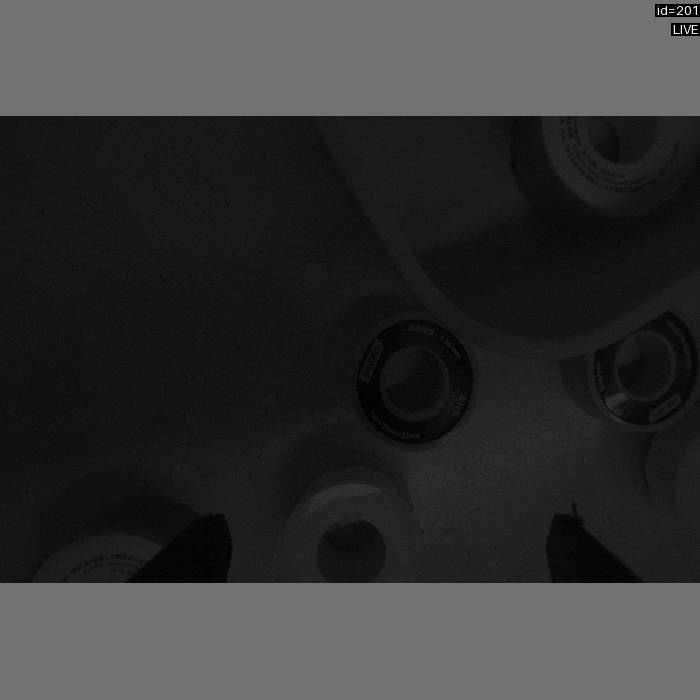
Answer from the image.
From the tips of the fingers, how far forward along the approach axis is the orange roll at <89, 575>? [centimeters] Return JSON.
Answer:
{"result_cm": 2.3}
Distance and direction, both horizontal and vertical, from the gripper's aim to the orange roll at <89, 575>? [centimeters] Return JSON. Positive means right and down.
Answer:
{"right_cm": -10.8, "down_cm": 5.1}
